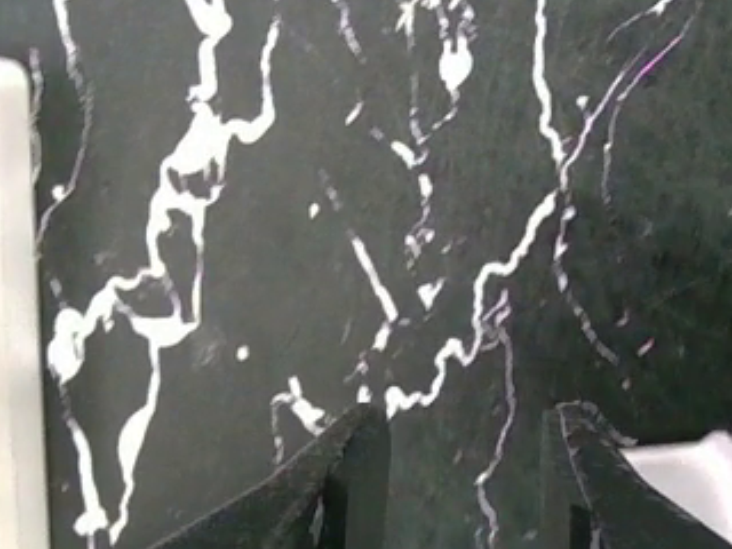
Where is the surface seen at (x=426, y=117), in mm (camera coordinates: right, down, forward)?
(11, -28, 179)

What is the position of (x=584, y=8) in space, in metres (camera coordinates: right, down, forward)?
(0.035, -0.043, 0.157)

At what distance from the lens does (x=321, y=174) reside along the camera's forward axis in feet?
0.642

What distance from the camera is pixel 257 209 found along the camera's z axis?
8.17 inches

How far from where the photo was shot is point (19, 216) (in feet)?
0.802

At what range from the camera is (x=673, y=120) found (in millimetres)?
152

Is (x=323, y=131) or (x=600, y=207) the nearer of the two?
(x=600, y=207)

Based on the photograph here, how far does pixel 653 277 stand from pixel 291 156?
77 mm

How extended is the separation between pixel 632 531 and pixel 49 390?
20.2cm

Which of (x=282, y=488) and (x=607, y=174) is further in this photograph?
(x=607, y=174)

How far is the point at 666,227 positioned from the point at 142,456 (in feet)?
0.479

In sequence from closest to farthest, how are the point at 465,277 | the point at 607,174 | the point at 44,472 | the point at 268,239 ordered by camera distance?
the point at 607,174 → the point at 465,277 → the point at 268,239 → the point at 44,472

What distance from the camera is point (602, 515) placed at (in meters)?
0.095

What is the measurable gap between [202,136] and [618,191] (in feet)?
0.301

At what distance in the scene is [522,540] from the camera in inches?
7.37

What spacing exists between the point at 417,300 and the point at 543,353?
27 millimetres

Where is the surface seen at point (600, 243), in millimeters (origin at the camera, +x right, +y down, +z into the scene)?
(40, -5, 164)

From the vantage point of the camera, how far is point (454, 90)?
0.174 m

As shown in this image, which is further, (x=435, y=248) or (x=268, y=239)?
(x=268, y=239)

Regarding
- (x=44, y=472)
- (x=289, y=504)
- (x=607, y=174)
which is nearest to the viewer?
(x=289, y=504)

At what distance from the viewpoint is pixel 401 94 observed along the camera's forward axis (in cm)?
18.1

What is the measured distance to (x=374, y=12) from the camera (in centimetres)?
18.0

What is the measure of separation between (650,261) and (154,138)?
0.369 feet
